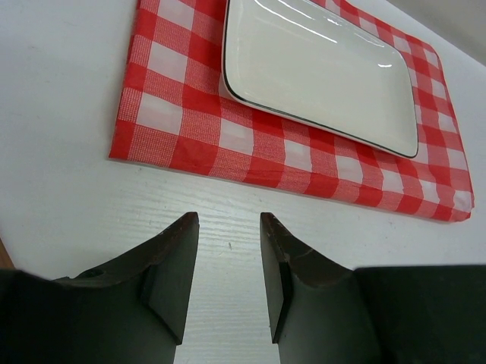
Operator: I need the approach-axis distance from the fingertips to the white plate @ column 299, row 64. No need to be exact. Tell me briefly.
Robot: Around 0.21m forward.
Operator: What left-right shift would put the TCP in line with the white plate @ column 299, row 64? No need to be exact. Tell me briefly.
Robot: Estimate: 0.06m to the right.
